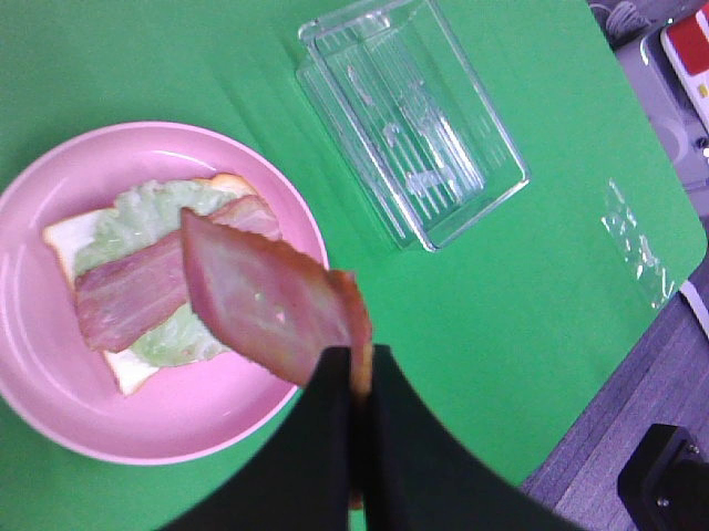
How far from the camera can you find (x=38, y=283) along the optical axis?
0.324m

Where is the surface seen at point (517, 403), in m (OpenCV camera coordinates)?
(0.146, 0.143, 0.485)

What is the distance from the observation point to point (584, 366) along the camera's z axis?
53.2 centimetres

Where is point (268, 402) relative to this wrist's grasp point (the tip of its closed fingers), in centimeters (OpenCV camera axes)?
(-5.4, 7.2, 23.2)

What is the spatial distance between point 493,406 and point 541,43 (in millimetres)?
385

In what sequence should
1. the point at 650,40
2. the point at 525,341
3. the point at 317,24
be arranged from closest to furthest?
the point at 317,24
the point at 525,341
the point at 650,40

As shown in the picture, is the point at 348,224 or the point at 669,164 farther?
the point at 669,164

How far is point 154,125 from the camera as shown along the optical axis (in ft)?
1.153

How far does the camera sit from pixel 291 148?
427 mm

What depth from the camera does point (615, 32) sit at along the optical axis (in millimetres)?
1703

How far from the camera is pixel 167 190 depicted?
13.80 inches

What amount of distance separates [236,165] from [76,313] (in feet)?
0.460

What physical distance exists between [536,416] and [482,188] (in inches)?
8.33

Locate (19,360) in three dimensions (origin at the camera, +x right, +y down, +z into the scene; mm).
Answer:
(-183, 65, 303)

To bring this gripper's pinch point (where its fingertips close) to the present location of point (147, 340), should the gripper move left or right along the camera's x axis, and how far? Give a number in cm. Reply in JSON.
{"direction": "left", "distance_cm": 12.1}

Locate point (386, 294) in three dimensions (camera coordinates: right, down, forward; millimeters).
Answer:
(27, 43, 441)

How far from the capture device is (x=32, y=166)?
315mm

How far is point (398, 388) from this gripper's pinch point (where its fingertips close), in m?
0.027

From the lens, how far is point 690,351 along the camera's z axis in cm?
183.1

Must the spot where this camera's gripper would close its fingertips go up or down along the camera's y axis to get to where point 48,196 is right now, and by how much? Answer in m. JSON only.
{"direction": "up", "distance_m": 0.059}

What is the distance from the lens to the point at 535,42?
59.0 centimetres

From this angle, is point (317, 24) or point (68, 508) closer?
point (68, 508)

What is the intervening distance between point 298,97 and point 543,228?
274mm

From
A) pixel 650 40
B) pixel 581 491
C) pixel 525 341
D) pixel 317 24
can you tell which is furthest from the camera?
pixel 650 40

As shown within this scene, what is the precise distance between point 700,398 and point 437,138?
1.800 metres

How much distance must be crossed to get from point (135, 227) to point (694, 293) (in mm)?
2006
